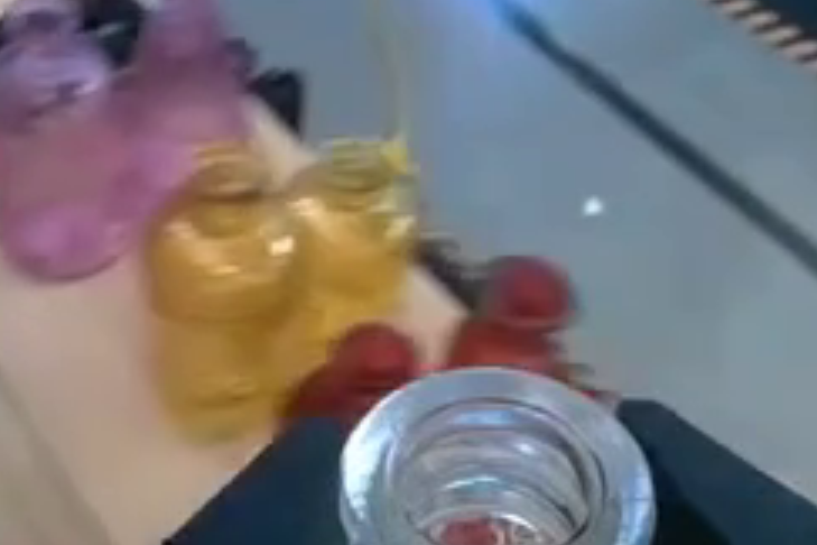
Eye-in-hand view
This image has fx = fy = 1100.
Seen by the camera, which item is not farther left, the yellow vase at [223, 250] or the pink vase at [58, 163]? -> The yellow vase
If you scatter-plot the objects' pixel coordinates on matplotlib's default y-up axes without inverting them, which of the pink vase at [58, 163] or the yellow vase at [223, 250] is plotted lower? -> The pink vase
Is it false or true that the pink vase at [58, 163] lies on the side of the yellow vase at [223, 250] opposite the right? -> True
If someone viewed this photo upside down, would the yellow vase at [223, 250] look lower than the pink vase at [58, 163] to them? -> No
